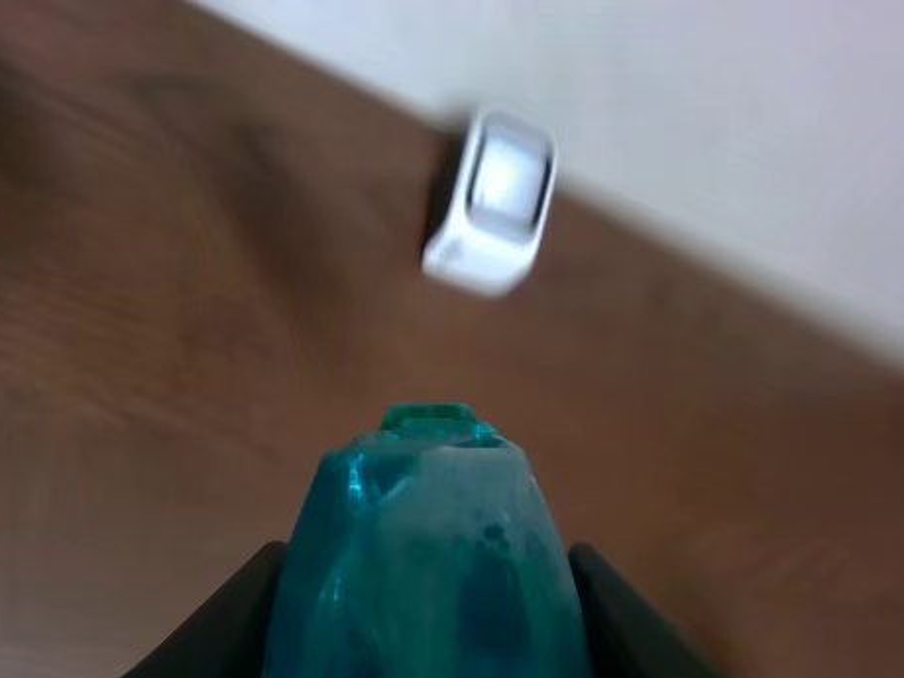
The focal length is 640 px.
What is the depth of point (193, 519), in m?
0.421
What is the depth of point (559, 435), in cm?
57.6
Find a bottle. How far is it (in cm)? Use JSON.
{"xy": [427, 620], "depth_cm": 6.7}
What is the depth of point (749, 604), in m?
0.632
